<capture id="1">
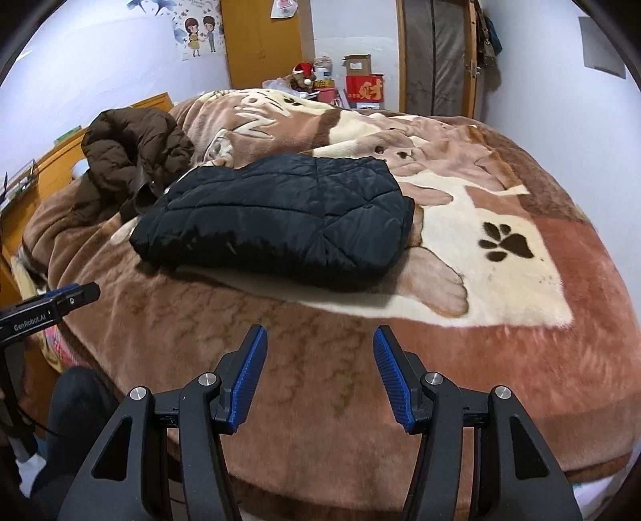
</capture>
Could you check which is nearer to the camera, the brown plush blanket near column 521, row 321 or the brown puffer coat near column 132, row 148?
the brown plush blanket
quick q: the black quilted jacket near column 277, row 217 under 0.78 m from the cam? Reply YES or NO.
YES
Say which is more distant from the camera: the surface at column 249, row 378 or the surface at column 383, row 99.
the surface at column 383, row 99
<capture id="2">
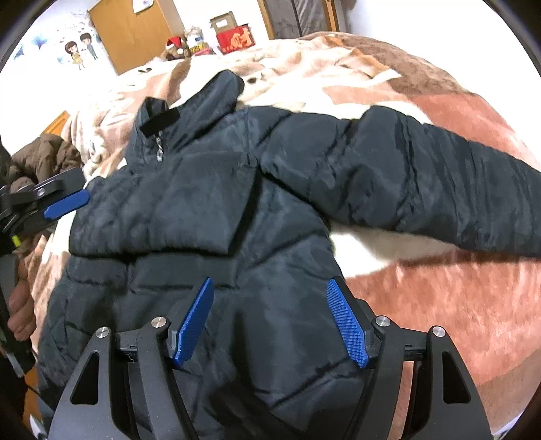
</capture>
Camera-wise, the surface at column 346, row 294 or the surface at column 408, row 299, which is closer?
the surface at column 346, row 294
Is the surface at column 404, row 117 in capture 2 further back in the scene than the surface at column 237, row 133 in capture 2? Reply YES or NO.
NO
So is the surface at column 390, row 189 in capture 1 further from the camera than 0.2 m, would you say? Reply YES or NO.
YES
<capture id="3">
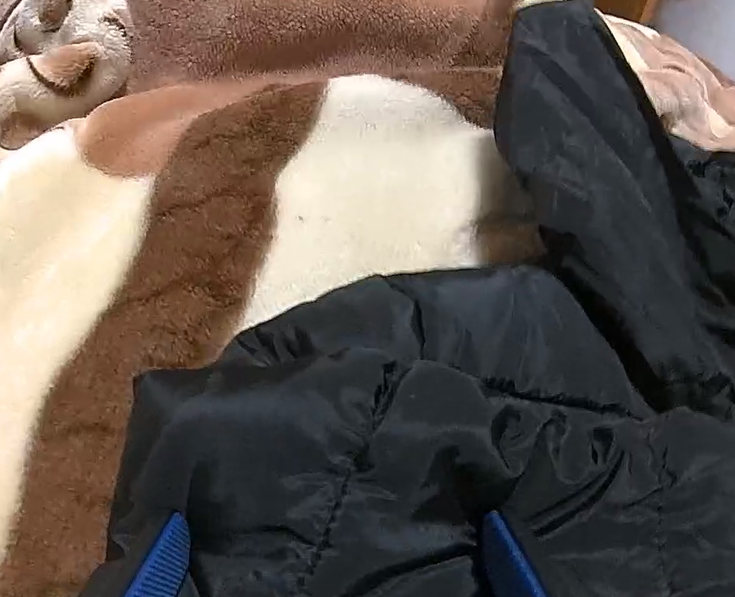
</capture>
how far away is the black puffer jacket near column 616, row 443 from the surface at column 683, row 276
approx. 0.083 m
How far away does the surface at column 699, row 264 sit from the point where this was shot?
approx. 0.164 m
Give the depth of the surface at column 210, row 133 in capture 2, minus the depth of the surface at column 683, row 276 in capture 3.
0.131 m
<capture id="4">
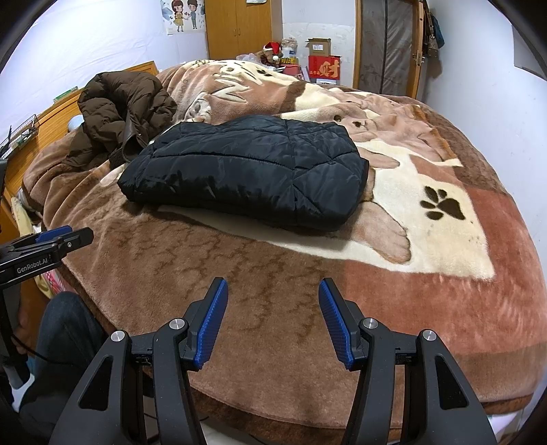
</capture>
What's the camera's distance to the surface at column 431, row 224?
approx. 0.325 m
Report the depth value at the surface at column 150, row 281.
approx. 0.273 m
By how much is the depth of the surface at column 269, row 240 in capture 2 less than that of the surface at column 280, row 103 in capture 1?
0.546 m
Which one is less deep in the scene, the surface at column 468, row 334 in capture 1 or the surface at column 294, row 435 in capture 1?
the surface at column 294, row 435 in capture 1
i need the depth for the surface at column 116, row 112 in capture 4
approx. 0.557 m
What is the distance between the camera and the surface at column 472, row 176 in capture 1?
approx. 0.553 m
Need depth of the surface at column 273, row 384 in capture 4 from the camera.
approx. 0.183 m
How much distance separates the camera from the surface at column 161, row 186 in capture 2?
approx. 0.224 m
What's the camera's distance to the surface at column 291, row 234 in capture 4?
approx. 0.342 m
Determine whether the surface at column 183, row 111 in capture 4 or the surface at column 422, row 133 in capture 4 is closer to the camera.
the surface at column 422, row 133 in capture 4
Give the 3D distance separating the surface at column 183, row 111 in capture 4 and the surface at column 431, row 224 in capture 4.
approx. 0.920 m
